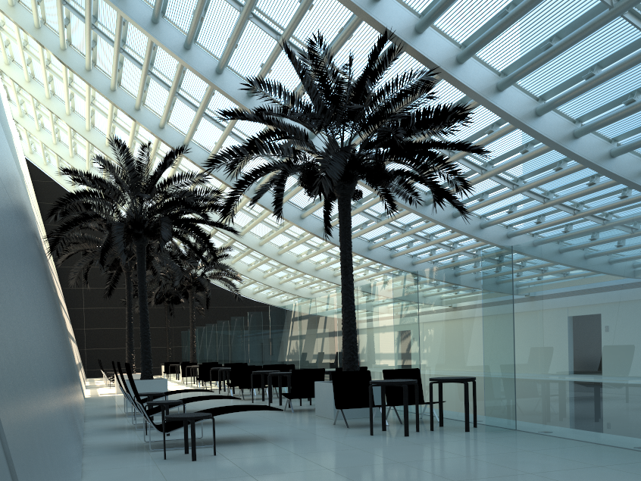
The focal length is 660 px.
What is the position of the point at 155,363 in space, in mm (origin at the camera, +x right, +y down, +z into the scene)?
(-10220, 7507, 40072)

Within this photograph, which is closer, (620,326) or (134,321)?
(620,326)

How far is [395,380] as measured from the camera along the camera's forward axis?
30.6 feet

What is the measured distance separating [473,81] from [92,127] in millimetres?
20034

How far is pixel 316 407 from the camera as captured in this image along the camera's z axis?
40.0 ft

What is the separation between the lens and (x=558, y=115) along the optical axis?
1389cm

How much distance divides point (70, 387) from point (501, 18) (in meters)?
9.36

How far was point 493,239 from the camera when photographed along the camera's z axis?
20.2 meters

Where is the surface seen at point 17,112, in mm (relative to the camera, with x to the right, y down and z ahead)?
(-14819, -6142, 33723)

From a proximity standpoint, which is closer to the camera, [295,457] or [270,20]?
[295,457]

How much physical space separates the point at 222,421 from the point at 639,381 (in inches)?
277

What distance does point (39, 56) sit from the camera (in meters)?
24.8

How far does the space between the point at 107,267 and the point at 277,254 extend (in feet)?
37.6

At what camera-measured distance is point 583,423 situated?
8025 mm

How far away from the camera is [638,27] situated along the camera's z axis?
10918 millimetres

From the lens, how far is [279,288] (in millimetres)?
36710

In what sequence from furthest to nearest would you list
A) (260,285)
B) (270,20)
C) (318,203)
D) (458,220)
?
(260,285), (318,203), (458,220), (270,20)

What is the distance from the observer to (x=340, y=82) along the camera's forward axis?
11.8 meters

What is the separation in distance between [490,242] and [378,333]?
25.3 feet

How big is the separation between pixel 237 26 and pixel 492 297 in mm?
9413

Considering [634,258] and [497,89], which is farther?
[497,89]

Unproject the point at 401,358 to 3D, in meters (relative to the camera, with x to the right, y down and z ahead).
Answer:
(1.49, 2.14, 11.93)

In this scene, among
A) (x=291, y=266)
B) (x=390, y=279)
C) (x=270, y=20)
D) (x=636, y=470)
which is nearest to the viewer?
(x=636, y=470)
